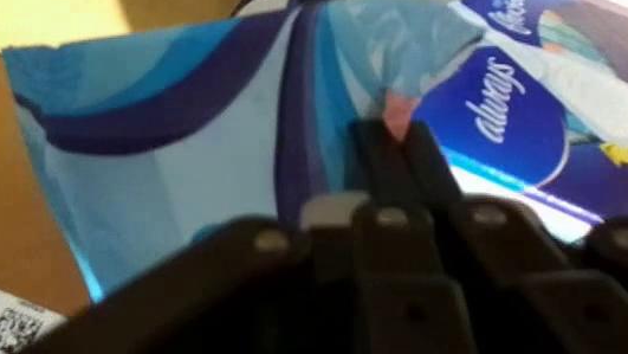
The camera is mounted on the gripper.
direct distance the point at 601,10–the light-blue packet seen at 174,128 (m) ... 0.228
depth at the light-blue packet seen at 174,128 (m) ... 0.176
the point at 588,147 depth from viewpoint (m) ... 0.279
viewer distance to the point at 562,244 (m) ... 0.133
